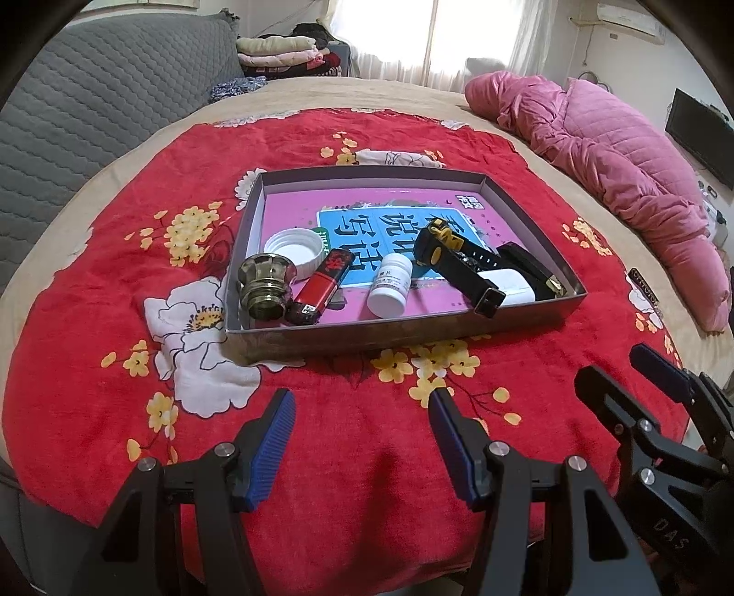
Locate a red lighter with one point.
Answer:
[321,287]

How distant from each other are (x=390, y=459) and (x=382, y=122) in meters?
0.62

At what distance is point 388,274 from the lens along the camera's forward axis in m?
0.20

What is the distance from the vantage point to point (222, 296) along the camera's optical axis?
7.98 inches

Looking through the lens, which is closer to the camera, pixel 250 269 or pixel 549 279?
pixel 250 269

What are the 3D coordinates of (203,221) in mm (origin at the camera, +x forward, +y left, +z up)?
(268, 181, 113)

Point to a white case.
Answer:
(516,287)

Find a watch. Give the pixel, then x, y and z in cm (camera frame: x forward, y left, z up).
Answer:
[459,262], at (18.4, -6.6, 4.1)

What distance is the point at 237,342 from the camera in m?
0.16

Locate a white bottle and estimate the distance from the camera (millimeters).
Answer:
(390, 287), 190 millimeters

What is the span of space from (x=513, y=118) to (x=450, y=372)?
3.206 ft

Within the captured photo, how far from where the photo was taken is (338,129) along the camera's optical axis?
0.43 meters

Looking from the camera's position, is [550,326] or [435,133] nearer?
[550,326]

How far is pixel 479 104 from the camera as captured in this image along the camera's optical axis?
79.1 centimetres

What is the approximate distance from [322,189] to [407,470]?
1.001 feet

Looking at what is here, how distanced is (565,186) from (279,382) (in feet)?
2.45

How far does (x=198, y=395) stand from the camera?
0.15 meters

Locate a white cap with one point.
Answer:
(296, 248)

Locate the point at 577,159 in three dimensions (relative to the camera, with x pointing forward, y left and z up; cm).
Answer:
(52.3, -60.6, 45.6)

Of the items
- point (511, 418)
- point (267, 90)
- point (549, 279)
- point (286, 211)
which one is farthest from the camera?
point (267, 90)

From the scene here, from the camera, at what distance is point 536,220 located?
338 mm

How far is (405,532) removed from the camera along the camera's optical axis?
12.3 centimetres

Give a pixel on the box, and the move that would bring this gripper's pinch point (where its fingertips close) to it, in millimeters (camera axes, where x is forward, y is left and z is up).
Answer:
[404,337], offset (60, -28, 23)
